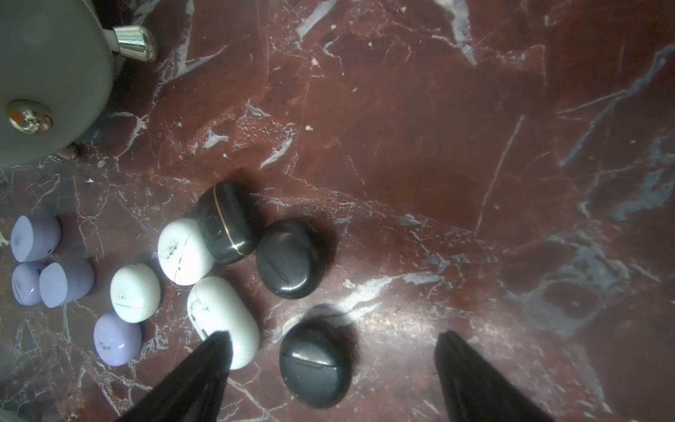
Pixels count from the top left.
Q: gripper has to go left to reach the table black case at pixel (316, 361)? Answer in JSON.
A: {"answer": true}
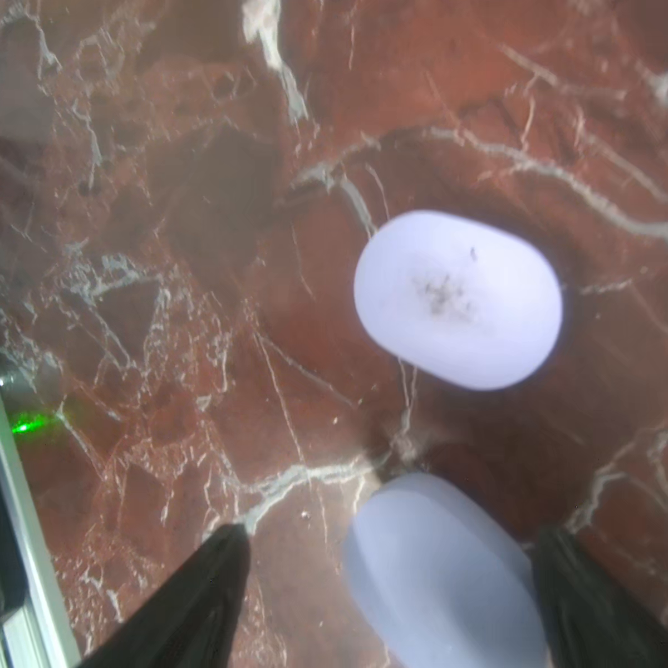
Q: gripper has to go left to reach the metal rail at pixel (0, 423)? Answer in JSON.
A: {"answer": true}
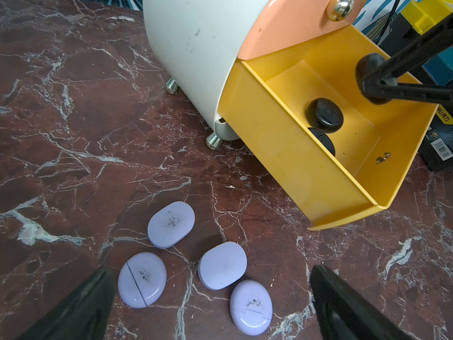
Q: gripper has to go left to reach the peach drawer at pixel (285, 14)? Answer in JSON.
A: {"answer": false}
